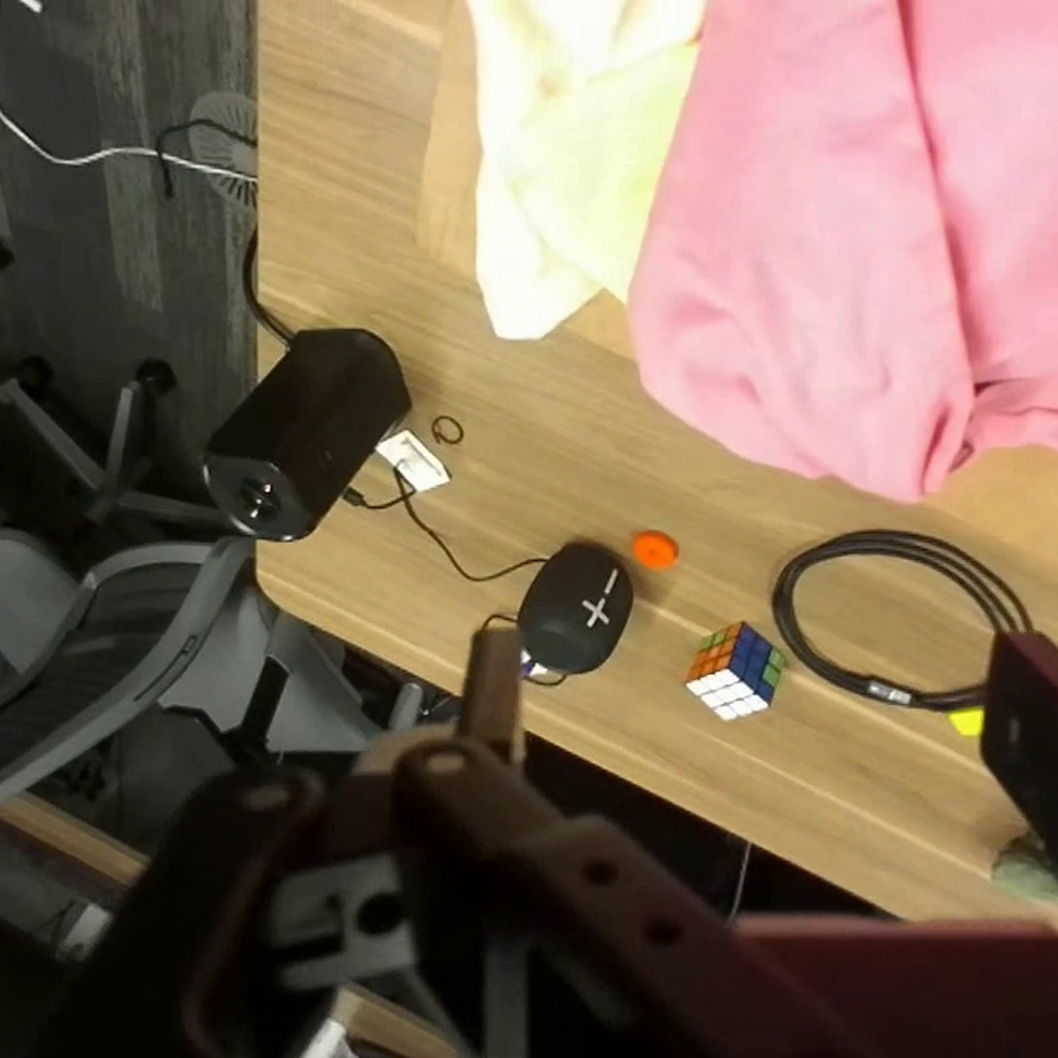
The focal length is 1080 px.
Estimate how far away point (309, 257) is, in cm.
89.8
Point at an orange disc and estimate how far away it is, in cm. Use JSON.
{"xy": [656, 550], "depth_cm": 97.6}
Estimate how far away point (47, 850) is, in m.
2.72
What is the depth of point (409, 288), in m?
0.88
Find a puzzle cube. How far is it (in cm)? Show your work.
Pixel: (736, 669)
Edges: (707, 708), (766, 639)
Span in pixels = √((766 - 707)² + (708 - 639)²) = 91 px
True span ≈ 8.6 cm
Depth = focal length · true span / span in pixels = 1080 · 8.6 / 91 = 102.1 cm
